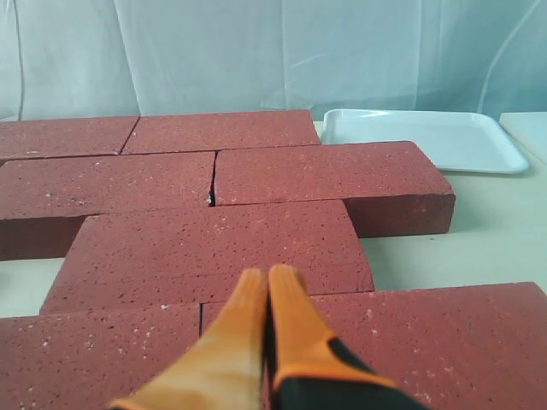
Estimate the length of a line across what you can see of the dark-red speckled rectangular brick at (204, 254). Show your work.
Real span ≈ 23.4 cm
Edges: (64, 264), (359, 244)
Apparent span = √((359 − 64)² + (264 − 244)²) = 296 px
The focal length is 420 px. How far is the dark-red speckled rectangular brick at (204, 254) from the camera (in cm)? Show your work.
Depth = focal length × real span ÷ apparent span = 420 × 23.4 ÷ 296 = 33.2 cm
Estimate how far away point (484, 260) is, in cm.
39.9
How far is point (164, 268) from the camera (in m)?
0.325
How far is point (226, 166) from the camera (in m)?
0.466
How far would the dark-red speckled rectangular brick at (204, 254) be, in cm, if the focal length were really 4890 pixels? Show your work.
Depth = focal length × real span ÷ apparent span = 4890 × 23.4 ÷ 296 = 386.6 cm
